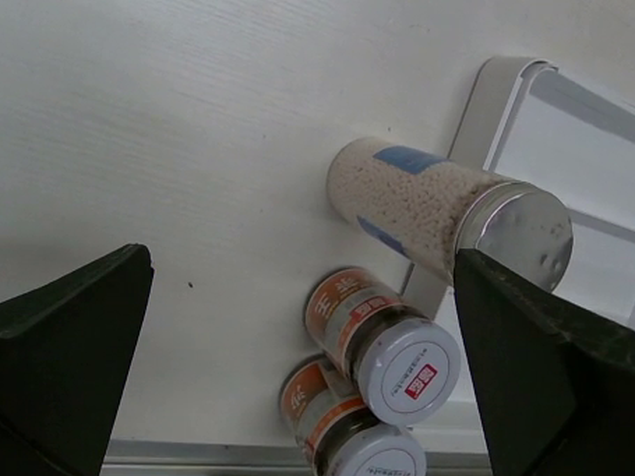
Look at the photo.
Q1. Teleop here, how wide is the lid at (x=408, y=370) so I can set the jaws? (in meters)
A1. 0.060

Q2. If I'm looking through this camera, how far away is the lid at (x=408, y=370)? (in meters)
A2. 0.300

